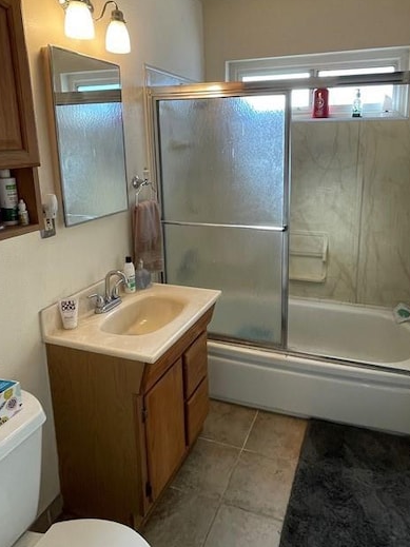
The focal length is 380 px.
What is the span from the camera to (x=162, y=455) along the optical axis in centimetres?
175

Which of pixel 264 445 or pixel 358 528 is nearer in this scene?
pixel 358 528

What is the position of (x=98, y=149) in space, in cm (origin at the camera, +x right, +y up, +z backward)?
(-49, 59, -175)

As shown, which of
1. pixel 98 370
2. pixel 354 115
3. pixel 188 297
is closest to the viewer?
pixel 98 370

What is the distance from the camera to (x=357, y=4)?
216 cm

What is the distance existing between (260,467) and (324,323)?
48.7 inches

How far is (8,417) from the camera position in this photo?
4.18 ft

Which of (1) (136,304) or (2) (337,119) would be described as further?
(2) (337,119)

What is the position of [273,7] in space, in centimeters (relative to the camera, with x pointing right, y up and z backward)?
(47, 184, -235)

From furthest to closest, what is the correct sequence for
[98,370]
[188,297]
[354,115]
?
[354,115]
[188,297]
[98,370]

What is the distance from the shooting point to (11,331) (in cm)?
146

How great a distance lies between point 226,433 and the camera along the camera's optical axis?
2237 mm

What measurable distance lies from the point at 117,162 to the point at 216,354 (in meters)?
1.28

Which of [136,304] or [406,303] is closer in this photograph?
[136,304]

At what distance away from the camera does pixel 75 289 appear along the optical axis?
1749 mm

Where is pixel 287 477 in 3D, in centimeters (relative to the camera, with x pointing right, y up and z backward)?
(41, -96, -193)

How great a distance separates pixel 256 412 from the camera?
7.83ft

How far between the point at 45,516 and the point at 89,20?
6.63 ft

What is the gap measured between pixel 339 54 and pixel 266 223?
1332mm

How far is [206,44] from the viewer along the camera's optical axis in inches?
103

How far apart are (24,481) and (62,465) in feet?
1.63

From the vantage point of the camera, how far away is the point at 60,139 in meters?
1.51

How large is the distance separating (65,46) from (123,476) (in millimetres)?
1747
